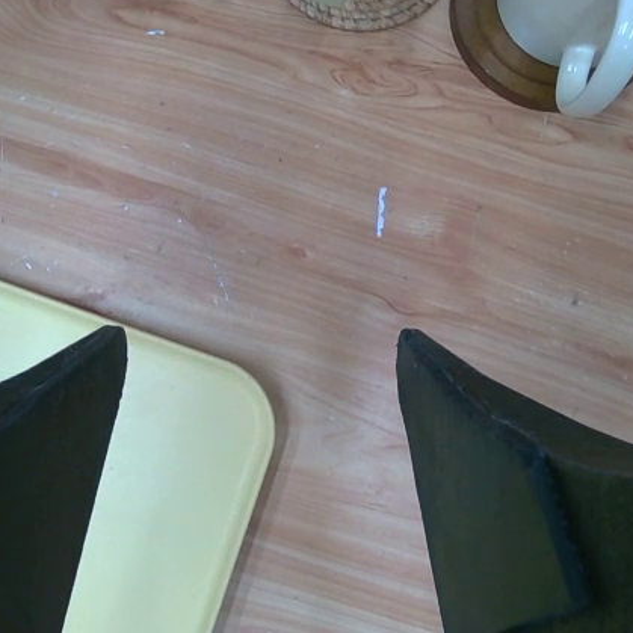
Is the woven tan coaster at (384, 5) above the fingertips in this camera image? yes
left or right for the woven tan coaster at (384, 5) right
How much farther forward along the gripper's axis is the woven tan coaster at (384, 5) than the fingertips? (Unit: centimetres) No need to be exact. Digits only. 23
